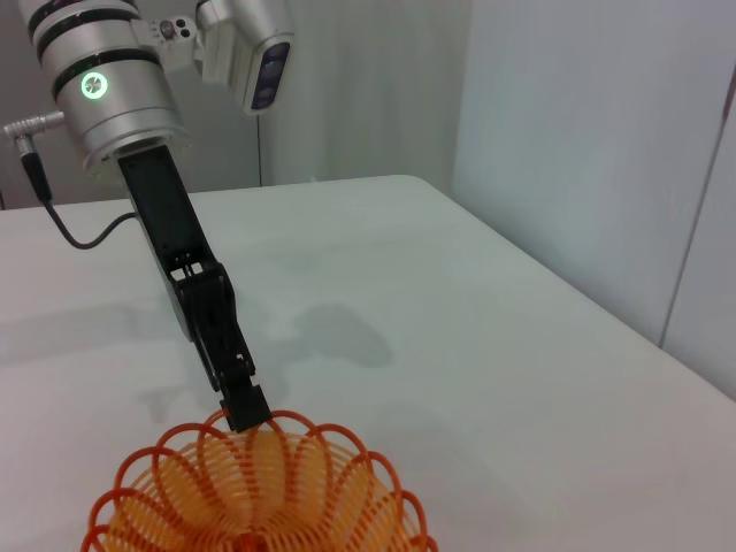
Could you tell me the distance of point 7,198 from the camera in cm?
167.9

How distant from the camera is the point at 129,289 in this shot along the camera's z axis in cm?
58.1

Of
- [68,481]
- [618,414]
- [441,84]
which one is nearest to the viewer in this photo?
[68,481]

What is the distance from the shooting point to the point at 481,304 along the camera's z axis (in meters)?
0.602

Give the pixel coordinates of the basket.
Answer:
(260, 495)

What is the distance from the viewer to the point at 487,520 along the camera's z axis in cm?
38.9

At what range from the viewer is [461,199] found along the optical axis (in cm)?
85.1

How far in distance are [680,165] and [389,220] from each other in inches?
11.73

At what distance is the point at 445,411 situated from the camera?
0.470m

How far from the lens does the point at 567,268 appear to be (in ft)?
2.256

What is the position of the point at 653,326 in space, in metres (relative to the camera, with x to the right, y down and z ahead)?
(0.238, 0.041, 0.600)

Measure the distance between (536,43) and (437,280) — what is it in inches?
10.14

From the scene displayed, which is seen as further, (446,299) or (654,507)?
(446,299)

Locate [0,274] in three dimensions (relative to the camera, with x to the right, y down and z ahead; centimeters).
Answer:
(-31.3, -0.3, 58.7)

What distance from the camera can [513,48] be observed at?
71.9 cm

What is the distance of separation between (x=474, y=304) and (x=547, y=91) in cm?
23.4

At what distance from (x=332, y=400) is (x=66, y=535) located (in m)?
0.177

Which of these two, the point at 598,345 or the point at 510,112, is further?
the point at 510,112
